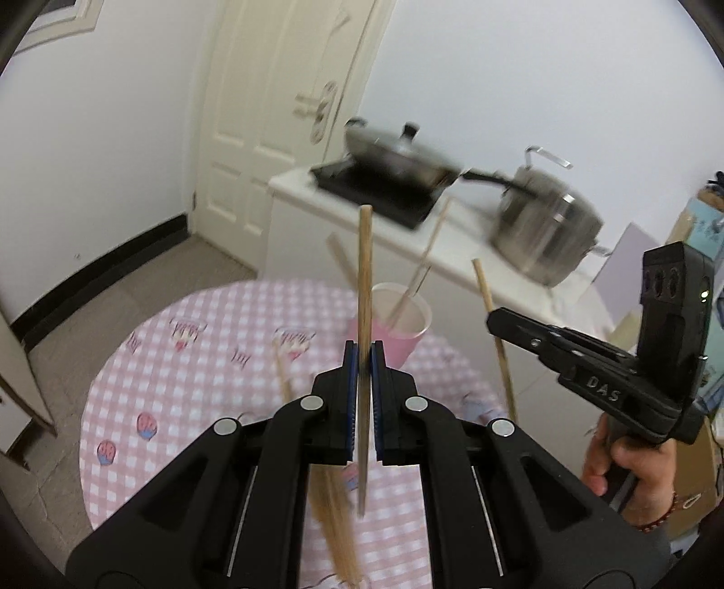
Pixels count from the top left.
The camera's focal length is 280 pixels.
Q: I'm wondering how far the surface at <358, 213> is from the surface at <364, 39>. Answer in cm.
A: 71.6
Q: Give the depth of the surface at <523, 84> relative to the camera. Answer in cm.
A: 61.4
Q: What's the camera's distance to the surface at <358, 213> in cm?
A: 56.8
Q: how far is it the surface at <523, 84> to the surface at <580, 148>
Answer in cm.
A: 27.7
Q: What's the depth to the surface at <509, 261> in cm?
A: 61.7
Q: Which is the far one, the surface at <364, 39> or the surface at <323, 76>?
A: surface at <323, 76>
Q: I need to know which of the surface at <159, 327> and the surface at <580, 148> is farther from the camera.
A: surface at <580, 148>
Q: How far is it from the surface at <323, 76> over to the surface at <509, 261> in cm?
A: 90.0
